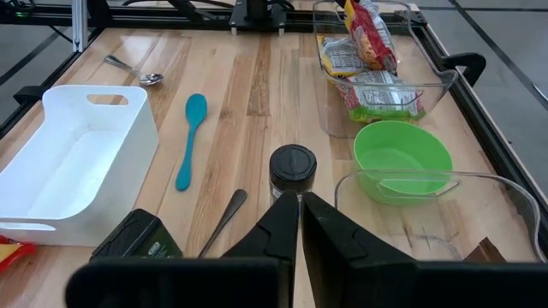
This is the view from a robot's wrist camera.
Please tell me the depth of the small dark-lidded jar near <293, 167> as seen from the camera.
approximately 0.253 m
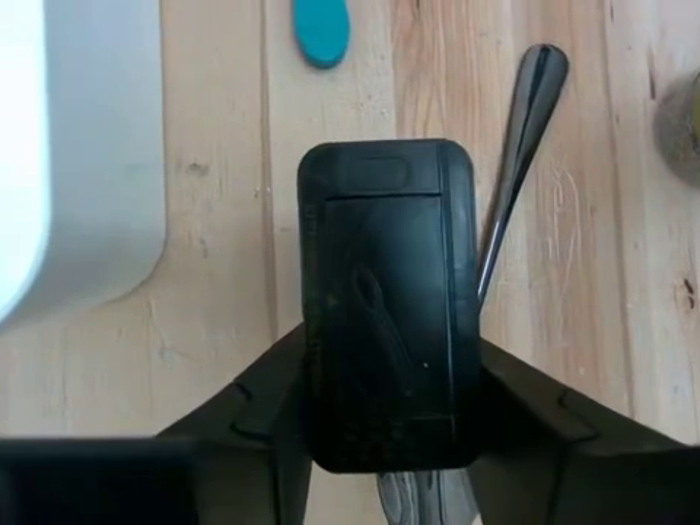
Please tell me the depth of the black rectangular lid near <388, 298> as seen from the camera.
approximately 0.078 m
